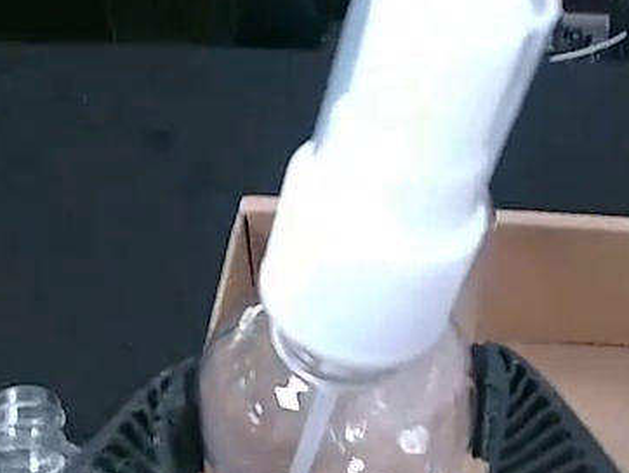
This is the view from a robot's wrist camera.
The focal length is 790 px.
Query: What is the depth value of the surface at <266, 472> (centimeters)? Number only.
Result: 12.5
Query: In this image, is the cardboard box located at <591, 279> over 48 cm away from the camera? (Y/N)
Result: N.
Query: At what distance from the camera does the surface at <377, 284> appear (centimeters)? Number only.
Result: 9.9
